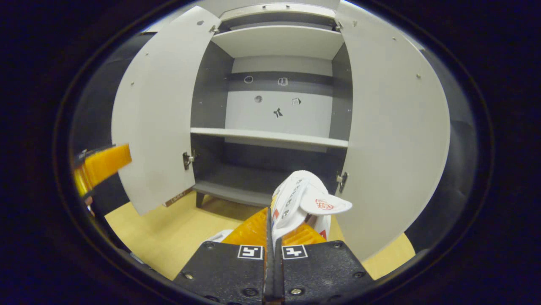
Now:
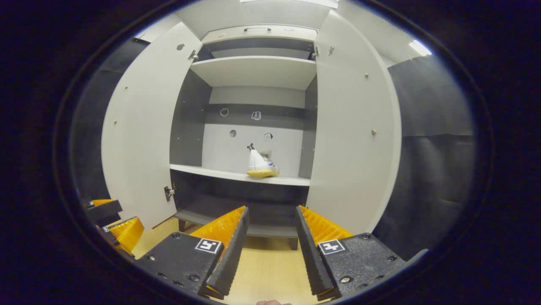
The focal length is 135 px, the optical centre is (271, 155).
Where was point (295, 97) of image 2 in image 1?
[322, 66]
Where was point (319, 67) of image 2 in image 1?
[345, 37]
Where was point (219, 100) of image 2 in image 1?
[242, 69]
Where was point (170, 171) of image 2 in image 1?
[191, 135]
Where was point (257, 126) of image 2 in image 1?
[284, 92]
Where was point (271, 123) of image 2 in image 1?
[299, 89]
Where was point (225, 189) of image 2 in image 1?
[250, 159]
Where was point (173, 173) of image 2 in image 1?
[194, 139]
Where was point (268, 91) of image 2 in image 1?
[294, 59]
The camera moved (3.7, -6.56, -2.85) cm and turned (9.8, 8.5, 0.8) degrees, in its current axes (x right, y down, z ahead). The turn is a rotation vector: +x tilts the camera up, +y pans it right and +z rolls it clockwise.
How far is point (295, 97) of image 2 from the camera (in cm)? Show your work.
Match in image 1: (322, 66)
Lens distortion: too large to triangulate
Estimated depth: about 60.1 cm
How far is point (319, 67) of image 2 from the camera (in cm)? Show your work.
Match in image 1: (345, 37)
Lens distortion: too large to triangulate
Estimated depth: about 30.9 cm
